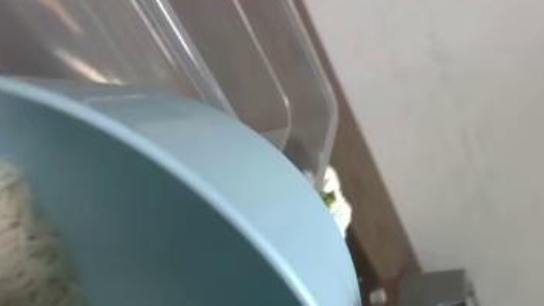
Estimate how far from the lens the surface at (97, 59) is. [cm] It's about 30.6 centimetres away.
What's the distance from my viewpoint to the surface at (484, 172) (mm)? 726 millimetres or so.
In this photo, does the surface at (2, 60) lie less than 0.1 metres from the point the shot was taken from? No
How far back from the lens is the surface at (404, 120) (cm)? I'd estimate 70.7 centimetres.
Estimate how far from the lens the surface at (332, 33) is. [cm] Around 65.8 centimetres.
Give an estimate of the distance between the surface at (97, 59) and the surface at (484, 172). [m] My estimate is 0.603 metres.
